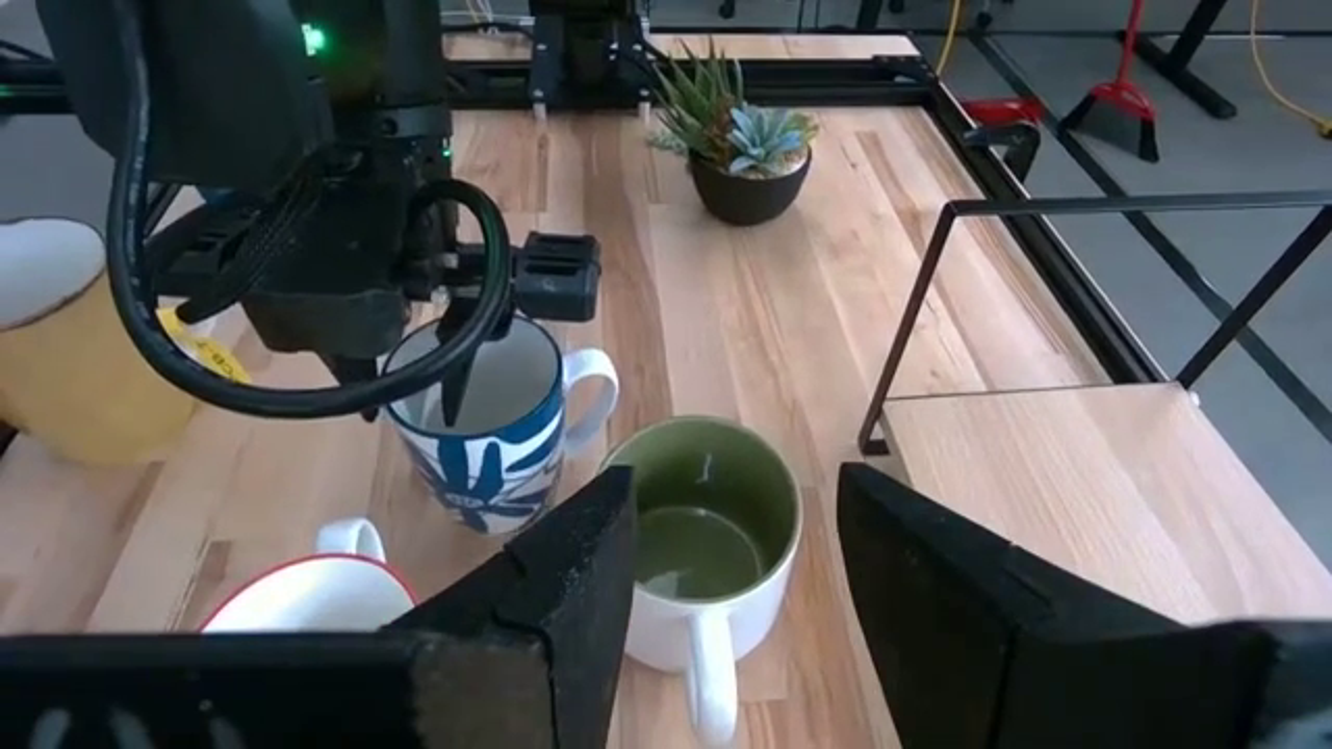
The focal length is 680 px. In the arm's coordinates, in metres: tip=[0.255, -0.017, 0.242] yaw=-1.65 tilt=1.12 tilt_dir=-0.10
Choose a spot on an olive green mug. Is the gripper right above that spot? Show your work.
Olive green mug: pixel (698, 519)
Spot straight below the gripper: below the picture
Offset right in the picture ≈ 0.011 m
Offset up in the picture ≈ 0.143 m
Picture right, in the arm's axes = (cos(yaw), sin(yaw)) = (cos(-1.65), sin(-1.65)) = (-0.079, -0.997)
Picture up, in the arm's axes = (-sin(yaw), cos(yaw)) = (0.997, -0.079)
Move = offset right × picture right + offset up × picture up = 0.011 × (-0.079, -0.997) + 0.143 × (0.997, -0.079) = (0.142, -0.022) m
Goal = tip + move = (0.255, -0.017) + (0.142, -0.022) = (0.397, -0.039) m
Distance to move = √(0.142² + (-0.022)²) = 0.144 m
Lined up (within 0.02 m)? 0.144 ≥ 0.02, so no
